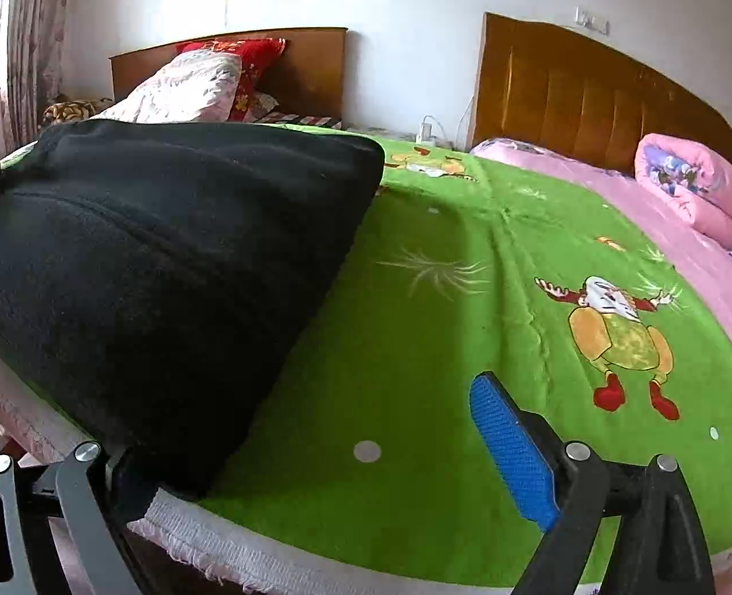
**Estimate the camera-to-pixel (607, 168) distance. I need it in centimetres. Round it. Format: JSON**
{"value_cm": 129}

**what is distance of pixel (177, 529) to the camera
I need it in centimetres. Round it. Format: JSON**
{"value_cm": 9}

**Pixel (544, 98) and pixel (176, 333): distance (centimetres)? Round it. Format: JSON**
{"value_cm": 163}

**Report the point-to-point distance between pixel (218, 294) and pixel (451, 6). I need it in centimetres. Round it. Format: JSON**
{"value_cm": 173}

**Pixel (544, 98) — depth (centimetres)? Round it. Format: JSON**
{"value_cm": 121}

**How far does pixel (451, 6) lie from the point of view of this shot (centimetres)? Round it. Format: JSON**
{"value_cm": 116}

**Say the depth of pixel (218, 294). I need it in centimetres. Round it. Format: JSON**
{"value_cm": 11}

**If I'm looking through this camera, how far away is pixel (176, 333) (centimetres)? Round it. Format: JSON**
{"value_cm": 9}

